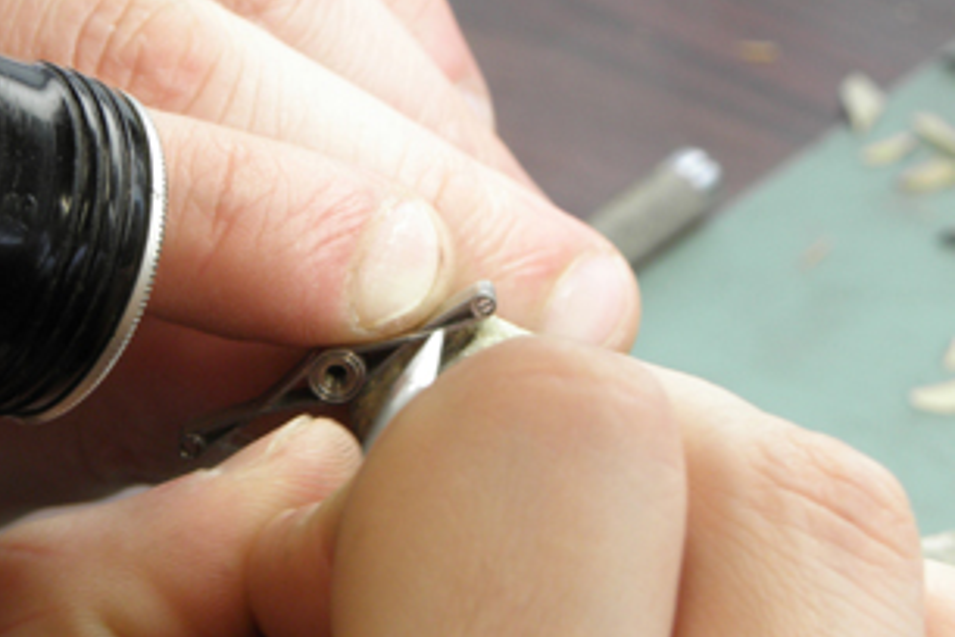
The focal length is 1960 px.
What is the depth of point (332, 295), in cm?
21.3
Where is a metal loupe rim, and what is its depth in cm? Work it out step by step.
Location: (135, 285)
Endpoints: (51, 419), (154, 126)
Apparent size = sqrt((154 - 51)^2 + (419 - 126)^2) = 311 px
True size: about 3.1 cm
Distance from the camera = focal length * true size / apparent size = 1960 * 3.1 / 311 = 19.5 cm
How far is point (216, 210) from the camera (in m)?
0.212
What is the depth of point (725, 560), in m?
0.172
